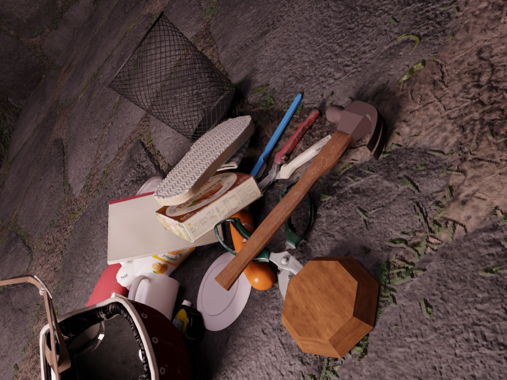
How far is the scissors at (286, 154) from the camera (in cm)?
82.0
